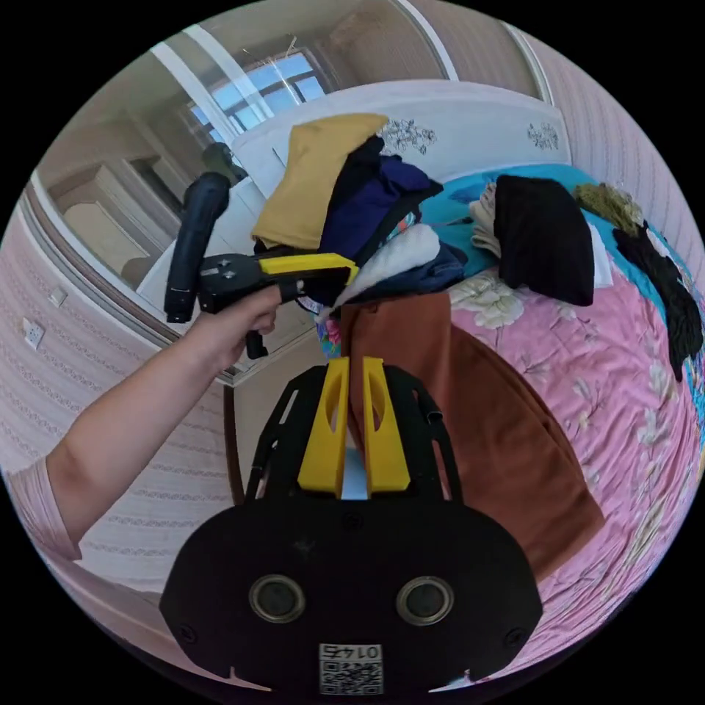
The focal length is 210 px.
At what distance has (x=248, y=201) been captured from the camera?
1.961 feet

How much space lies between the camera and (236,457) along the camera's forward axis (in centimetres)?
109.9

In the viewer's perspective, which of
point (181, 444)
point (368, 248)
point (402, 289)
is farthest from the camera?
point (181, 444)

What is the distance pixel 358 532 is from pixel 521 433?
300 millimetres

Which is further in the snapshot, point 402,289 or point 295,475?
point 402,289

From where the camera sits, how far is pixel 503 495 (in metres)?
0.197

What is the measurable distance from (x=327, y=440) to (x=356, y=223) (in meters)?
0.321

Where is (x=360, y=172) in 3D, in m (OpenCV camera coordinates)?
(0.016, -0.296, 0.249)

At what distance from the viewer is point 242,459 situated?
1095mm

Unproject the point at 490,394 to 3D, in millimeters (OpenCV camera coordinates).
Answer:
(203, 51, 255)

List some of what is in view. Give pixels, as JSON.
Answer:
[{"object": "bed", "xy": [631, 382]}]

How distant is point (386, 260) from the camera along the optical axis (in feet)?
1.168

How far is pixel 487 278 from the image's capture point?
375 mm

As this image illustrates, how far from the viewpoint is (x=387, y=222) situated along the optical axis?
29.1cm

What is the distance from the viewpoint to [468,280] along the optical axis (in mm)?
392

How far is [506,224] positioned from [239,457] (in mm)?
1561

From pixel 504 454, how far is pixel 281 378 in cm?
123.9
